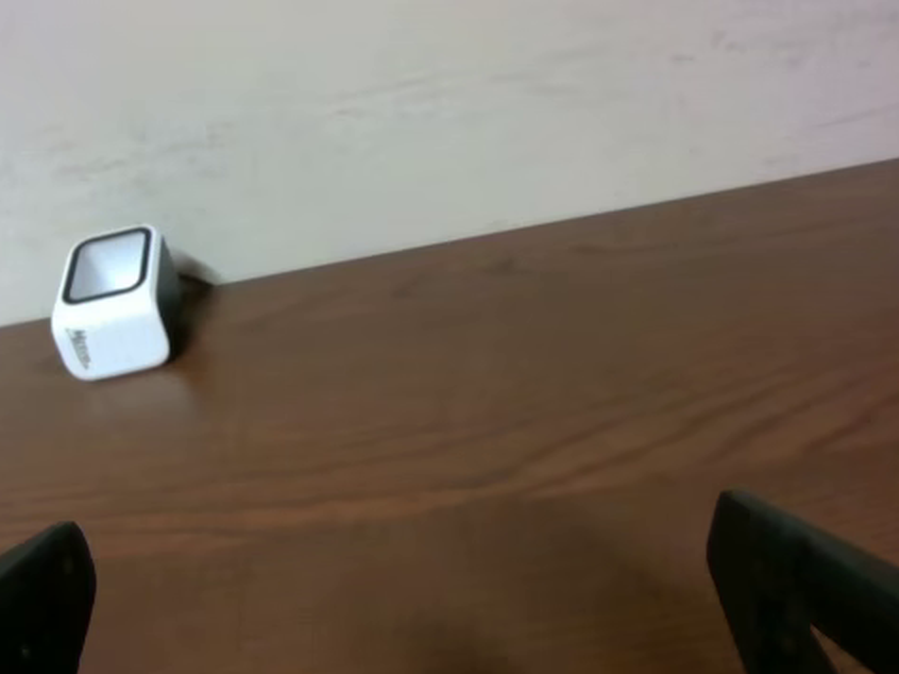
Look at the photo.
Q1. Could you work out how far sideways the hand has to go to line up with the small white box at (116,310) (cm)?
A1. Left 20.6 centimeters.

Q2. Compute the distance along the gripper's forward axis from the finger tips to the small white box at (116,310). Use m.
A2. 0.361 meters.

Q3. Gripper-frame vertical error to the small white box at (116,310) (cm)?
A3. Down 10.4 centimeters.

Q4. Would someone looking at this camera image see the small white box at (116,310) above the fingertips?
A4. Yes.

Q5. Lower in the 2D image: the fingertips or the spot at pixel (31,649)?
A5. The spot at pixel (31,649).

